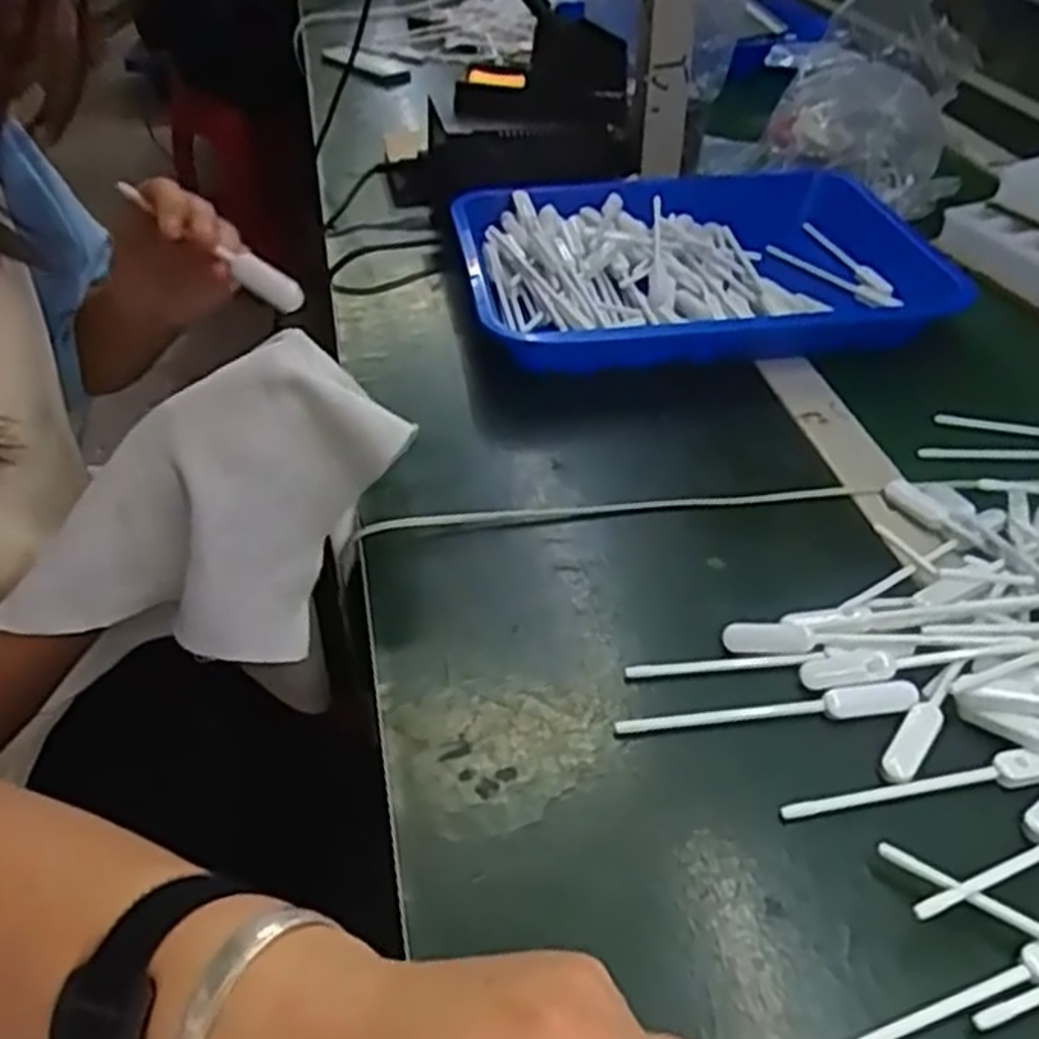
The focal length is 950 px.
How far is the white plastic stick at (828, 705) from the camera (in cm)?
44.3
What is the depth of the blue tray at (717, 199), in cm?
75.1
